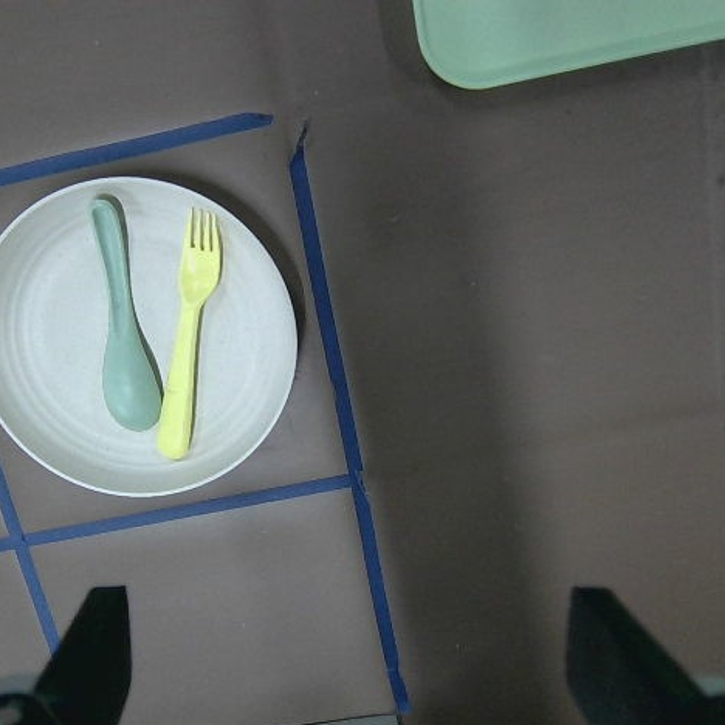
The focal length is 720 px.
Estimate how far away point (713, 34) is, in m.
0.410
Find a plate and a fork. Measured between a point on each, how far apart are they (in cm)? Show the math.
Plate: at (41, 290), depth ≈ 46.0 cm
Fork: at (202, 240), depth ≈ 44.3 cm
Difference across the image ≈ 10.8 cm
Depth difference = 46.0 − 44.3 = 1.7 cm
Total distance = √(difference across the image² + depth difference²) = √(10.8² + 1.7²) = 10.9 cm
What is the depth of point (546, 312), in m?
0.458
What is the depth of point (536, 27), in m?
0.411
